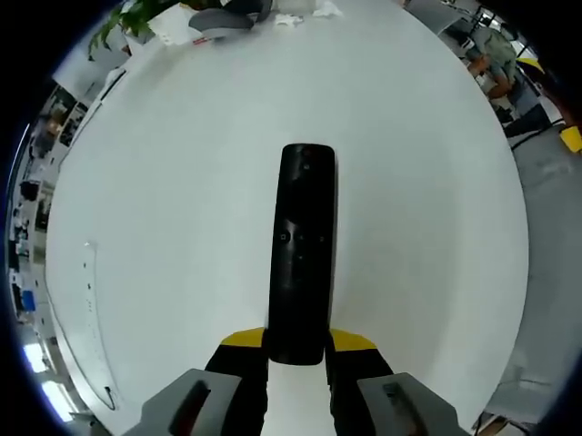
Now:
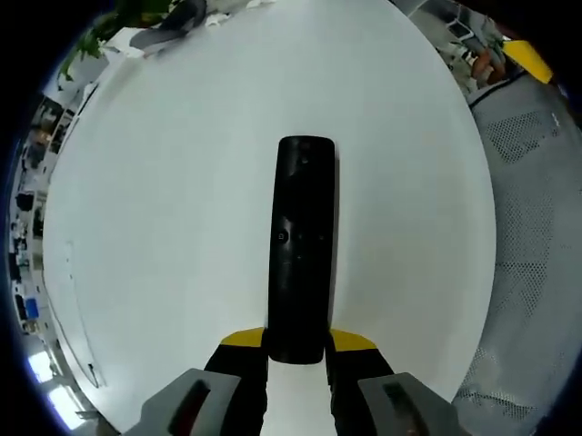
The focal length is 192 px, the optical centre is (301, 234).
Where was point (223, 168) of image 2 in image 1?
[375, 185]
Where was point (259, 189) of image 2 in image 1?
[411, 212]
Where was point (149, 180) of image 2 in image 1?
[262, 179]
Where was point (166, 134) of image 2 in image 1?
[281, 129]
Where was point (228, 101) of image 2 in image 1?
[358, 113]
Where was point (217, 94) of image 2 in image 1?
[341, 101]
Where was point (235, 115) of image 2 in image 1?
[372, 132]
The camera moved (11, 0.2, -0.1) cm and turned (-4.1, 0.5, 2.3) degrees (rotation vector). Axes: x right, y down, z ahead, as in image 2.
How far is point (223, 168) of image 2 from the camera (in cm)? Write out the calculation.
In image 1: (375, 185)
Lens distortion: too large to triangulate
Estimated depth ≈ 12.9 cm
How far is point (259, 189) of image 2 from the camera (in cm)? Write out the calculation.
In image 1: (411, 212)
Lens distortion: too large to triangulate
Estimated depth ≈ 12.7 cm
